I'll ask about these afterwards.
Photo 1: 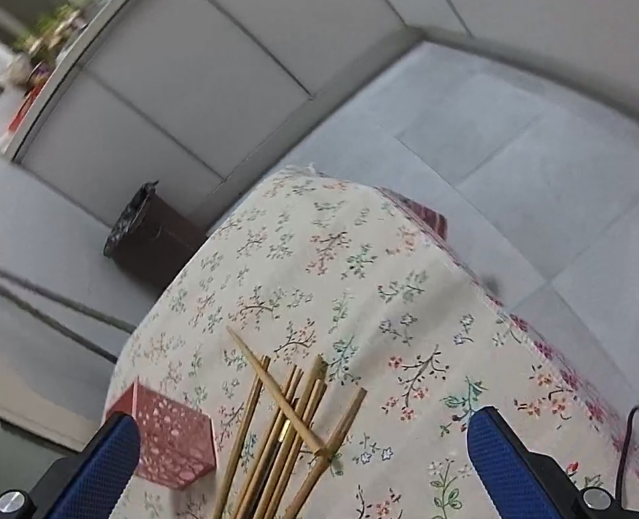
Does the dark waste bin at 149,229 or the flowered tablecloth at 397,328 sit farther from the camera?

the dark waste bin

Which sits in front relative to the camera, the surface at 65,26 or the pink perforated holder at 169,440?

the pink perforated holder at 169,440

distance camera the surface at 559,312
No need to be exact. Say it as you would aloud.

five hundred two millimetres

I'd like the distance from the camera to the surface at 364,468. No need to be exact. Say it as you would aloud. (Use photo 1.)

two hundred seventy-four millimetres

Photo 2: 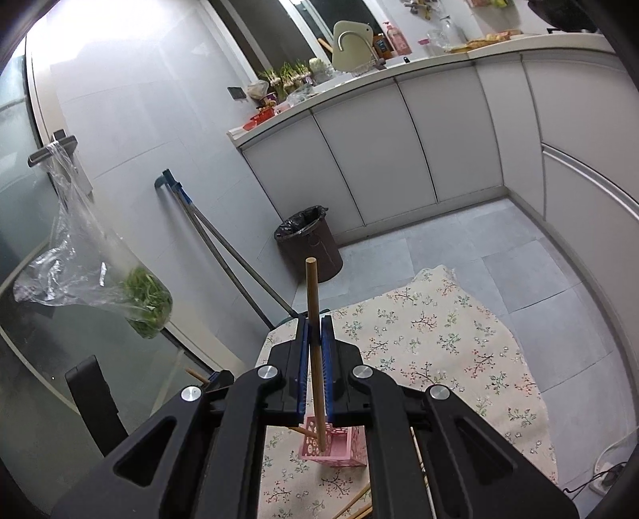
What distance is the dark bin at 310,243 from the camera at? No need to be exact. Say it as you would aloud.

one thousand ninety-six millimetres

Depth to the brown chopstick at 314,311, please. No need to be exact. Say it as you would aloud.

one hundred twenty-three millimetres

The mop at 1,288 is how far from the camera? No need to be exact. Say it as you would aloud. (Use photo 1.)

six hundred eighty-eight millimetres

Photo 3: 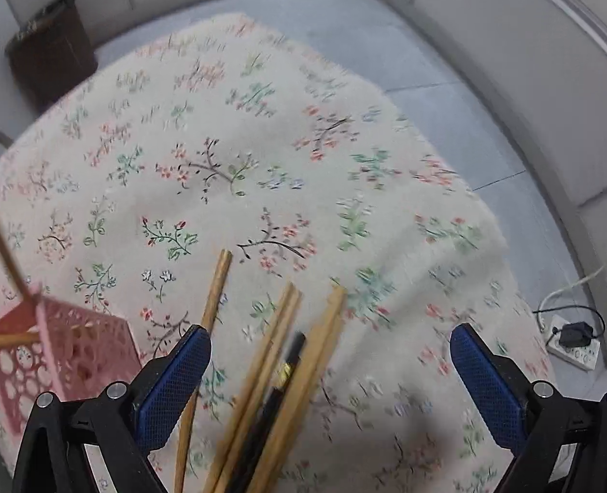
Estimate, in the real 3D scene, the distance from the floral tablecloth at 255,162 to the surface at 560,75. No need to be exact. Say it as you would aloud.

six hundred fourteen millimetres

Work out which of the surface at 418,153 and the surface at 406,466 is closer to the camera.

the surface at 406,466

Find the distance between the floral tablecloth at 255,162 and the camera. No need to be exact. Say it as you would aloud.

two hundred thirty-seven millimetres

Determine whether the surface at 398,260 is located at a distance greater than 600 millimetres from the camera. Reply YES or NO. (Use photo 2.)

YES

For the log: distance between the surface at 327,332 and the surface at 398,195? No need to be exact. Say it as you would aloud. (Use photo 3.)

one hundred twenty-one millimetres

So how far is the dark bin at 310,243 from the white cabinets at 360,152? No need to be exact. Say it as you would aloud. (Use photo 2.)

four hundred eighty-six millimetres

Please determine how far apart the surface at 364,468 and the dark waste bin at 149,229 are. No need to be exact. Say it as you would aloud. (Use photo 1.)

one thousand forty-three millimetres

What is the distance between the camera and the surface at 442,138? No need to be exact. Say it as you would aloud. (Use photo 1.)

eight hundred eighty-seven millimetres

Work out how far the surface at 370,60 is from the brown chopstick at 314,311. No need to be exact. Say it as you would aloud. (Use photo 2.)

one thousand five hundred seventy-two millimetres

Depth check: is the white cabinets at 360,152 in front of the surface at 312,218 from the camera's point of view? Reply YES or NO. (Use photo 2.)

YES

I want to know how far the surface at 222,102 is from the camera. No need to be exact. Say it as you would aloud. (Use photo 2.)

one thousand forty-eight millimetres

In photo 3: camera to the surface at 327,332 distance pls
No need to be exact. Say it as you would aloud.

one hundred ninety-four millimetres

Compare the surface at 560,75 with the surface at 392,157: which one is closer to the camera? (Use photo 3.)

the surface at 392,157

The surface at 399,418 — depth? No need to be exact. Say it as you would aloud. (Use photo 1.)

two hundred eighty-one millimetres

